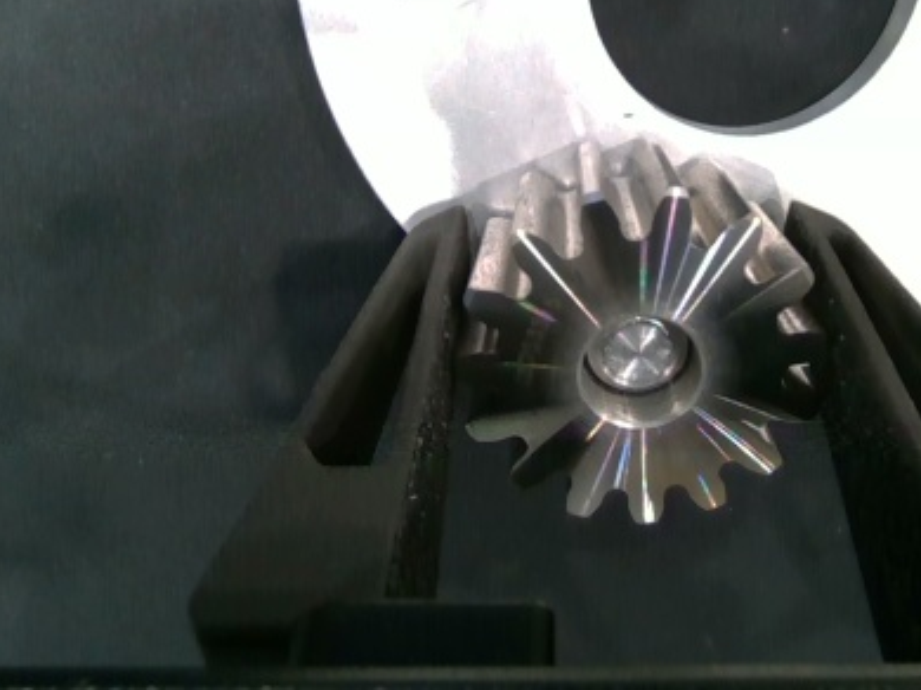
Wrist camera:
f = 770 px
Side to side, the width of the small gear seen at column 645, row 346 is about 1.8 in.
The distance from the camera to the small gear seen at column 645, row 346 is 4.2 in.
